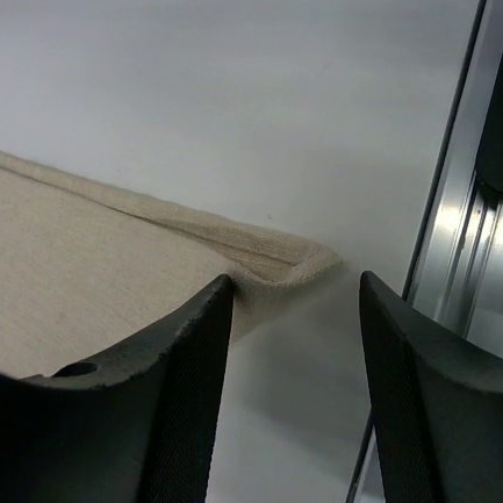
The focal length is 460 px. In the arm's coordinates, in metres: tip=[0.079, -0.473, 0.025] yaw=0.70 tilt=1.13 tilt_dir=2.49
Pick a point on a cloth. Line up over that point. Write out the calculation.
Cloth: pixel (47, 264)
Spot straight below the gripper: (308, 285)
Gap right in the picture ≈ -0.136 m
Gap up in the picture ≈ 0.015 m
Picture right, in the arm's axes = (cos(yaw), sin(yaw)) = (cos(0.70), sin(0.70)) = (0.765, 0.644)
Picture up, in the arm's axes = (-sin(yaw), cos(yaw)) = (-0.644, 0.765)
Move = gap right × picture right + gap up × picture up = -0.136 × (0.765, 0.644) + 0.015 × (-0.644, 0.765) = (-0.114, -0.076) m
New position = tip + move = (0.079, -0.473) + (-0.114, -0.076) = (-0.035, -0.549) m
Distance to move = √((-0.114)² + (-0.076)²) = 0.137 m
Lined up already (within 0.02 m)? 0.137 ≥ 0.02, so no
